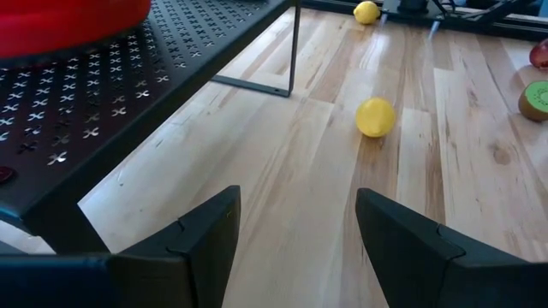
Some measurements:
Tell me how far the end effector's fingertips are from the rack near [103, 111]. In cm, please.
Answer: The gap is 10.3 centimetres.
